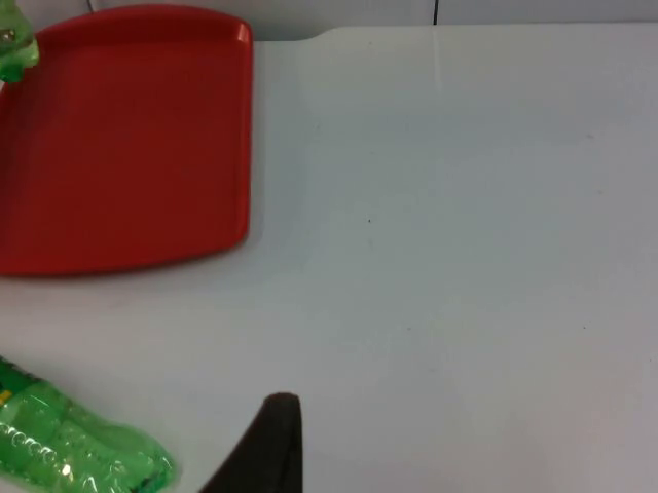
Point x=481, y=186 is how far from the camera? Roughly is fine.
0.55 m
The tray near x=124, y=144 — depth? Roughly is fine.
0.60 m
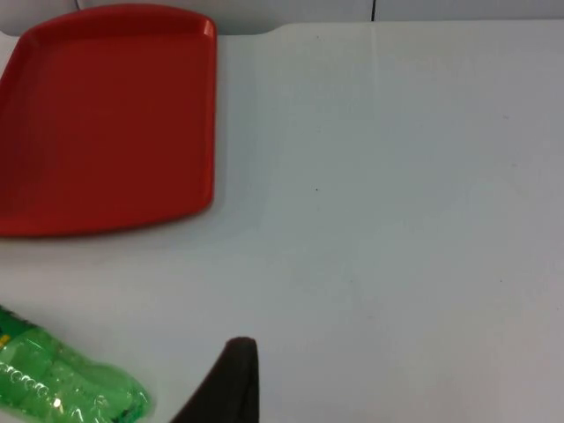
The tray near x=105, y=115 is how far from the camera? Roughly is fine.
0.61 m
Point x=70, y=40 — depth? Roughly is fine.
0.72 m
